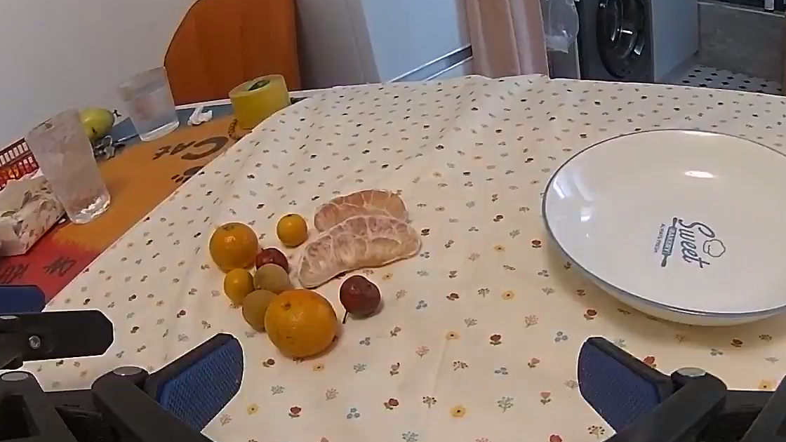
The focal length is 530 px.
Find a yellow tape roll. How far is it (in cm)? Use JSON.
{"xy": [262, 97], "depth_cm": 66.2}
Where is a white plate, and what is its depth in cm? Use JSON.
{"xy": [699, 227], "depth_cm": 32.2}
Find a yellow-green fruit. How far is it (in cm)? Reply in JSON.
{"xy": [270, 278], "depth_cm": 34.6}
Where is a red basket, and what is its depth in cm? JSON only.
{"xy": [16, 161], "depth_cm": 60.1}
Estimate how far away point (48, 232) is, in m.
0.551
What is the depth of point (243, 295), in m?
0.354
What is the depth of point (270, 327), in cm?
29.9
